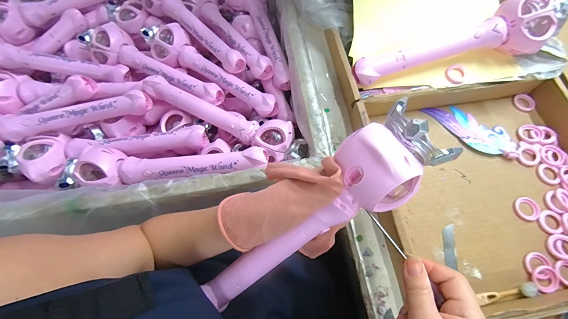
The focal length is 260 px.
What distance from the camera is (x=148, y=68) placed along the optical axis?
0.575 m

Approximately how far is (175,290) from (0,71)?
0.630 metres

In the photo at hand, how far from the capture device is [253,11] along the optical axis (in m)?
0.638

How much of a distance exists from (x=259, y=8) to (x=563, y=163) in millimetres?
680

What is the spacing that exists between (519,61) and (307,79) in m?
0.403

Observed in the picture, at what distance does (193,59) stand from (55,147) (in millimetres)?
318

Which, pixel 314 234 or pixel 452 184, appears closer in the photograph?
pixel 314 234

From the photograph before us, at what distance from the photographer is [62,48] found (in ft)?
2.070

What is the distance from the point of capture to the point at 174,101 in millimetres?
540

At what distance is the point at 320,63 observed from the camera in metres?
0.544

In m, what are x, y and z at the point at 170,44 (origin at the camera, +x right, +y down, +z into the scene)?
(-0.257, -0.259, 0.587)

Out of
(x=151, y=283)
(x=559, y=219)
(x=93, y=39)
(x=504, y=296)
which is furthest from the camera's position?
(x=93, y=39)

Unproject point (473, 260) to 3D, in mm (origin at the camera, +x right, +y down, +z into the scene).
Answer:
(291, 154, 398)

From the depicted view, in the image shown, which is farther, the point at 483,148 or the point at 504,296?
the point at 483,148

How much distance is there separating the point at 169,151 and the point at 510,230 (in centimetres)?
62.4

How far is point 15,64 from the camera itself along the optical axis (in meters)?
0.553

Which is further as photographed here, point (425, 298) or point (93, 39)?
point (93, 39)

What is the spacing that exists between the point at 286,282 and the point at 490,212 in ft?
1.187

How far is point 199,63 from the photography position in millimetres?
588

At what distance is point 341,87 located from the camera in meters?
0.506

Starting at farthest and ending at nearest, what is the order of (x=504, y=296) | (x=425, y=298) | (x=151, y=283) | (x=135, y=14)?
1. (x=135, y=14)
2. (x=504, y=296)
3. (x=151, y=283)
4. (x=425, y=298)

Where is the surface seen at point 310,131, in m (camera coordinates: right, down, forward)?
(0.047, -0.051, 0.463)

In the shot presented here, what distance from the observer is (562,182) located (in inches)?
17.29
